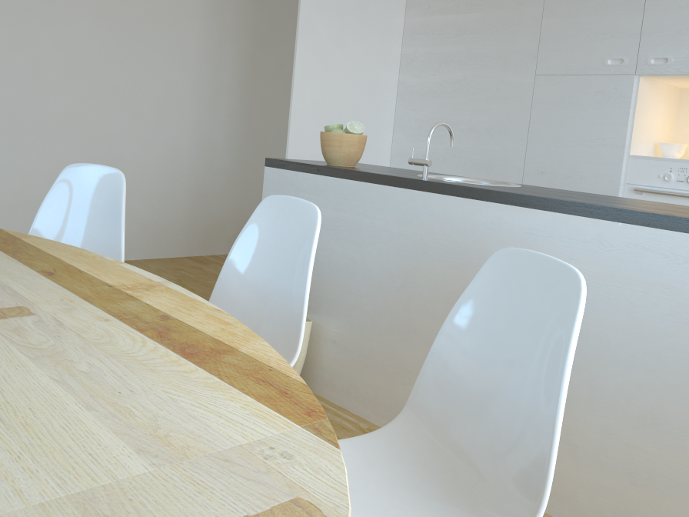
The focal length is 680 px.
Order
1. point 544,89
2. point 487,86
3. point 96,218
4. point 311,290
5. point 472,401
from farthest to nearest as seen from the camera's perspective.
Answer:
point 487,86 → point 544,89 → point 311,290 → point 96,218 → point 472,401

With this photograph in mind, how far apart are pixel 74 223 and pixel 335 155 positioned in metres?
1.08

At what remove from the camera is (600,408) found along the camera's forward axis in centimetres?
200

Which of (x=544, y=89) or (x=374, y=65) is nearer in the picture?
(x=544, y=89)

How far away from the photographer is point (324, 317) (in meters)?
2.84

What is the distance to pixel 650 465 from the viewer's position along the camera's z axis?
1.91 meters

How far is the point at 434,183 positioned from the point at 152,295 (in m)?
1.27

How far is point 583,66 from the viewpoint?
3834mm

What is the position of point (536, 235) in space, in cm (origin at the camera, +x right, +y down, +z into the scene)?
(59, -7, 211)

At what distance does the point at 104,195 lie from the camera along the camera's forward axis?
2.36m

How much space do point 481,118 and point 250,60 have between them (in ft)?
7.11

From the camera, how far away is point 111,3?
4.63 meters

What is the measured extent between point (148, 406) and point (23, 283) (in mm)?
666

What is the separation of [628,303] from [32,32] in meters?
4.04

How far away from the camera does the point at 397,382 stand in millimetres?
2565

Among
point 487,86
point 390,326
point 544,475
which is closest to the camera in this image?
point 544,475

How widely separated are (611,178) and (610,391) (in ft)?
6.86

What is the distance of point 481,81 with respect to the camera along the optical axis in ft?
14.2

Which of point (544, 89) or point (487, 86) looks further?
point (487, 86)

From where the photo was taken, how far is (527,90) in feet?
13.4

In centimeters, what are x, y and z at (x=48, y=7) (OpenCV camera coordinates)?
(-196, -166, 435)

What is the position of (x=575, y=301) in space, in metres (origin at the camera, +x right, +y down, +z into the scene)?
(0.38, 0.07, 1.14)
